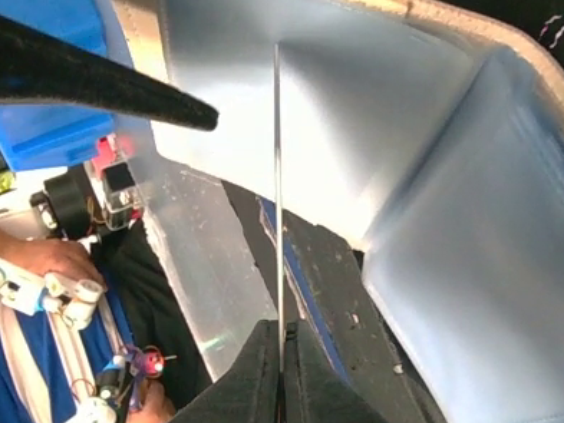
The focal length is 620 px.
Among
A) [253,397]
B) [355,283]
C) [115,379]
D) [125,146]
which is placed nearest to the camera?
[253,397]

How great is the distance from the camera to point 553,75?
0.11 m

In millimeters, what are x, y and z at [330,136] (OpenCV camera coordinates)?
(11, -17, 146)

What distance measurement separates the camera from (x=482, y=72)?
0.12 metres

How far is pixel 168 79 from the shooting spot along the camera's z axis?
146mm

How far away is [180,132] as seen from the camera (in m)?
0.16

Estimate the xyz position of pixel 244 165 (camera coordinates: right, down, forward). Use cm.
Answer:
(-1.0, -1.2, 16.6)

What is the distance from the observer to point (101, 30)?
0.49 metres

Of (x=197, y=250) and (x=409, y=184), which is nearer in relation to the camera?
(x=409, y=184)

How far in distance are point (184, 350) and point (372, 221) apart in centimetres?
87.8

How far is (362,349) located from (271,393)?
0.553 feet

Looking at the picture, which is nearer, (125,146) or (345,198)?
(345,198)

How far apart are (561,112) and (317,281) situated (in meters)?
0.18

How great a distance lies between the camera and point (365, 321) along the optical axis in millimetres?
244

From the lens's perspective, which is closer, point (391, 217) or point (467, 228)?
point (467, 228)

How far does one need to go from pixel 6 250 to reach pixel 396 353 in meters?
0.79

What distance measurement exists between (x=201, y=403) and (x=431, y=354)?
0.09m

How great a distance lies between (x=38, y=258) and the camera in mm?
892

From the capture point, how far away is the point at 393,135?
0.14 m

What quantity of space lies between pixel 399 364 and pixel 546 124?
0.463 ft

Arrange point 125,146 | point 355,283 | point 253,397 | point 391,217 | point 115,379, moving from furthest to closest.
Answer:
point 115,379 > point 125,146 > point 355,283 > point 391,217 > point 253,397

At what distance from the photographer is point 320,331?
292 mm

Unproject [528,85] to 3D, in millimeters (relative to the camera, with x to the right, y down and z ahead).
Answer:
(43, -22, 109)
